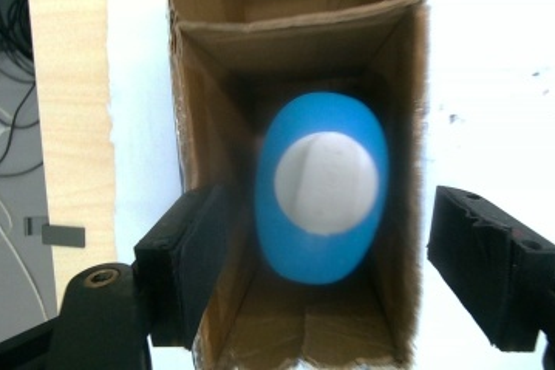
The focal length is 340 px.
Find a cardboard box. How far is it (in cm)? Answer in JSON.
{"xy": [263, 50], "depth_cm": 16.2}
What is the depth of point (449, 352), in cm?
31.2
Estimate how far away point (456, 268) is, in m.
0.09
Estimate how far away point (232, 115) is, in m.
0.21
